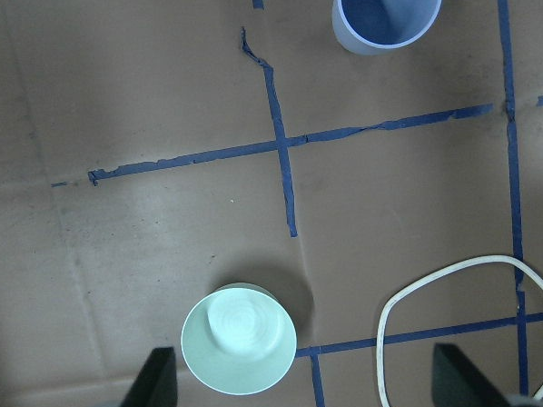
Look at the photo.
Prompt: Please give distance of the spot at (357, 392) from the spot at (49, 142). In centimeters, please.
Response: 44.0 centimeters

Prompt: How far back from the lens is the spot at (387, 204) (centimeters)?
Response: 44.5 centimeters

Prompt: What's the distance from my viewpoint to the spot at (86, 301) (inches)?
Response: 18.6 inches

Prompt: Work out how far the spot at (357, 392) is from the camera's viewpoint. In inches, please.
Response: 19.2 inches

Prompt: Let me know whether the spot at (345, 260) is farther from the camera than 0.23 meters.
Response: yep

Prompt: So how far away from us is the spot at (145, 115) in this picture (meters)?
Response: 0.431 meters

